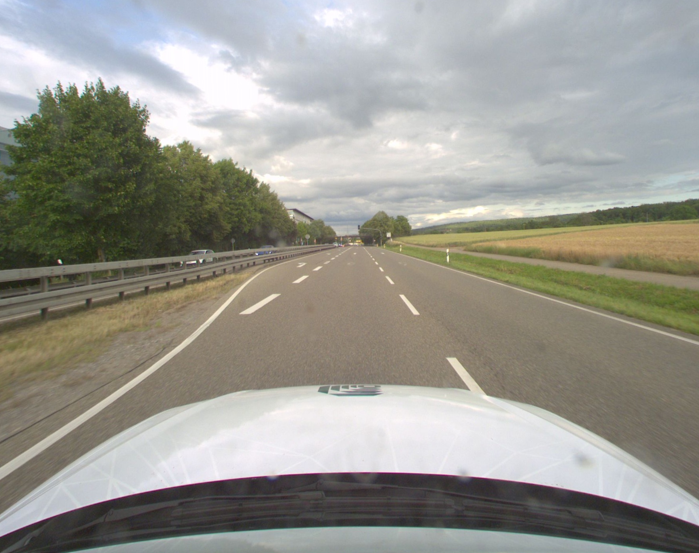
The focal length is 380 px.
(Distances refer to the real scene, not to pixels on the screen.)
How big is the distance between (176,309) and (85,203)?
19.2 meters

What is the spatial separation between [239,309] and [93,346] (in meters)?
3.34

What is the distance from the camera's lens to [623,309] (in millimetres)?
8007

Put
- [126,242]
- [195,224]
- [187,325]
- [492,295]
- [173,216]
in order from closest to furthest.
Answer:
1. [187,325]
2. [492,295]
3. [126,242]
4. [173,216]
5. [195,224]

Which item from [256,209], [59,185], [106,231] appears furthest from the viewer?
[256,209]

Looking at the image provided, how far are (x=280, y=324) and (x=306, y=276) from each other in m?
10.4

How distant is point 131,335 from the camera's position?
6.72 meters

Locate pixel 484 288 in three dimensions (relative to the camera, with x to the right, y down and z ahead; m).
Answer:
(4.17, 0.33, 12.05)

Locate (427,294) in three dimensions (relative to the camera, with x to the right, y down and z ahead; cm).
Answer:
(217, 46, 1093)

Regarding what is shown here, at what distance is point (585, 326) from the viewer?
21.9ft

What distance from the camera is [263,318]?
302 inches

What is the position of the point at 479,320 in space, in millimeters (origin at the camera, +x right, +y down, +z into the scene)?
(2458, 794, 7419)

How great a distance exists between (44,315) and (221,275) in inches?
403

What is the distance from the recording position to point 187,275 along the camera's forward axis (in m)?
13.9

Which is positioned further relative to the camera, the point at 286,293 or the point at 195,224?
the point at 195,224

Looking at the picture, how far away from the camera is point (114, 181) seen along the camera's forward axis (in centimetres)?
2443

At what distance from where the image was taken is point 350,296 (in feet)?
35.2

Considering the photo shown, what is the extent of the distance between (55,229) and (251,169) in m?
32.9

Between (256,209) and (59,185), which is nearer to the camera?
(59,185)

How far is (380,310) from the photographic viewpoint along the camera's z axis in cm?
849

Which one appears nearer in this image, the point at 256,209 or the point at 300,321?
the point at 300,321

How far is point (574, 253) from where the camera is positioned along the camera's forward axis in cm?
2542

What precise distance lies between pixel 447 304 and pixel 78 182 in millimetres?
23523
